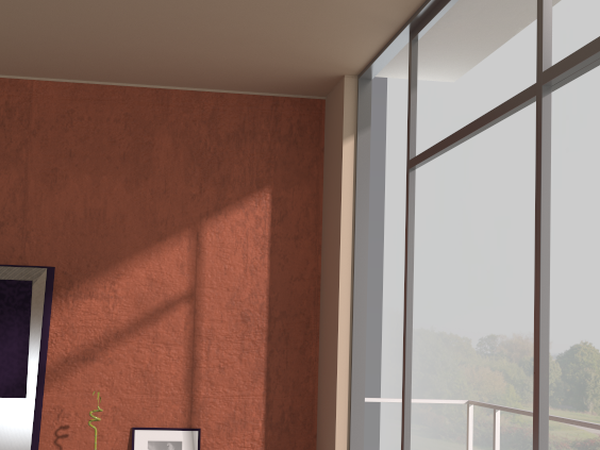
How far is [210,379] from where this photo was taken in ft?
20.9

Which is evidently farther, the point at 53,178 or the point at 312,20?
the point at 53,178

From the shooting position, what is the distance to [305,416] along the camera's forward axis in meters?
6.46

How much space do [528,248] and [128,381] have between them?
1765 centimetres

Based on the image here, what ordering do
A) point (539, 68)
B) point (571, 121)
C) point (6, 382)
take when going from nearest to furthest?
1. point (539, 68)
2. point (6, 382)
3. point (571, 121)

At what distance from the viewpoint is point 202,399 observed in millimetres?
6336

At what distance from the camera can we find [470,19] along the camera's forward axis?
16.8 feet

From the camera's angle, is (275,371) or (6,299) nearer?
(6,299)

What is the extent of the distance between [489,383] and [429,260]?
3.39 meters

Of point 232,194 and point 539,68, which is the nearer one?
point 539,68

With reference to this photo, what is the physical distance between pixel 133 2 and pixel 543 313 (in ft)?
9.04

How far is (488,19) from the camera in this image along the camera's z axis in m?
5.11

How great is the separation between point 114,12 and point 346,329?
239cm

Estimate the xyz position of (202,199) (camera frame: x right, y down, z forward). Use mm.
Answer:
(-672, -175, 6498)

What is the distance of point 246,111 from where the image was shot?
6626mm

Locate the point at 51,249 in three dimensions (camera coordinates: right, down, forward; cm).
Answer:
(-167, 16, 627)

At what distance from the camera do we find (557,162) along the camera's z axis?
22.6 meters

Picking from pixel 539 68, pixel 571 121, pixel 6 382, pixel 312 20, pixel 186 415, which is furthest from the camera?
pixel 571 121

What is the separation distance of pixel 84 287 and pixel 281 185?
1.53 metres

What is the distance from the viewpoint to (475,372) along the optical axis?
2287cm

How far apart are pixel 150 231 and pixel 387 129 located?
18862 millimetres

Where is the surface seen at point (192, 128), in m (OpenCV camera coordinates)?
(-0.75, -0.67, 6.54)

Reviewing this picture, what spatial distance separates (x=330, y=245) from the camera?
634 cm
